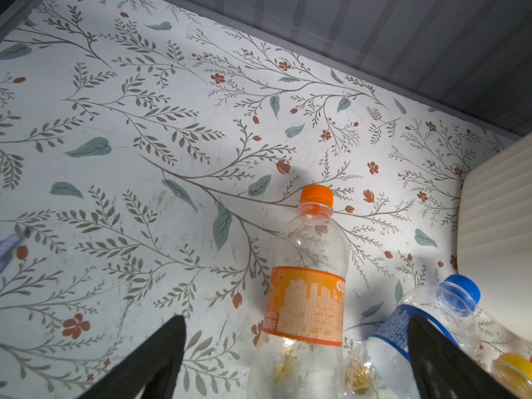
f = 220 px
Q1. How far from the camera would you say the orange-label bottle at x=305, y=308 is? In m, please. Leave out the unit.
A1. 0.15

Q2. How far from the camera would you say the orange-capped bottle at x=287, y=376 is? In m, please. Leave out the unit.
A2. 0.18

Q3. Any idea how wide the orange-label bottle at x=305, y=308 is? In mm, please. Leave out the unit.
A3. 54

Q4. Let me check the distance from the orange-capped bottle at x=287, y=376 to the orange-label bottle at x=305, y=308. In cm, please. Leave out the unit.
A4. 7

